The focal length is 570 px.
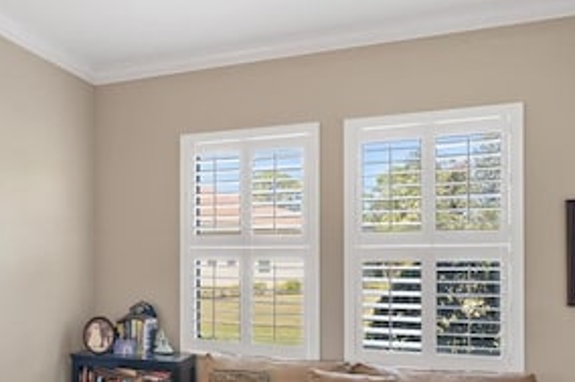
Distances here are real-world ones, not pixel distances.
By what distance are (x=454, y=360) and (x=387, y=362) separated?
38cm

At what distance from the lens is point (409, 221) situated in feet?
12.1

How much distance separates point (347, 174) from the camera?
379 centimetres

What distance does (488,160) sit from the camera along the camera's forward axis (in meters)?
3.64

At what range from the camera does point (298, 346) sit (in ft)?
12.3

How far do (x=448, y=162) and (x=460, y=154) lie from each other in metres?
0.08

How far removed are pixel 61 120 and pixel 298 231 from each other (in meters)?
1.82

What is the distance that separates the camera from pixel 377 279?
3.68 metres

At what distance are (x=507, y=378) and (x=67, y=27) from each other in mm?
3266

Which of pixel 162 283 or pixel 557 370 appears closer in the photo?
pixel 557 370

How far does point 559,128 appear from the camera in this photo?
11.7 feet

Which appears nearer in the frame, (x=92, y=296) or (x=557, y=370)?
(x=557, y=370)

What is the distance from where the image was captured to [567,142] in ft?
11.6

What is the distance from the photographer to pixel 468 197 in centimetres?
364

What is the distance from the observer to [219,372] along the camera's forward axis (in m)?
3.30

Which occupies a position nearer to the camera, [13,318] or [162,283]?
[13,318]

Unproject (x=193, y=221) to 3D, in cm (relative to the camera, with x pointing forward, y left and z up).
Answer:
(404, 69, -23)

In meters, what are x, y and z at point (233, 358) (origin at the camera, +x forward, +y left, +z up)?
(3.52, 0.35, -1.08)

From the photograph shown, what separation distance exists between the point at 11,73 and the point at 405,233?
8.61 ft

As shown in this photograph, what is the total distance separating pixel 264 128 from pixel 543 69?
1.64 metres

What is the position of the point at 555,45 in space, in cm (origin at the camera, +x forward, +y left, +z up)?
(363, -146, 78)
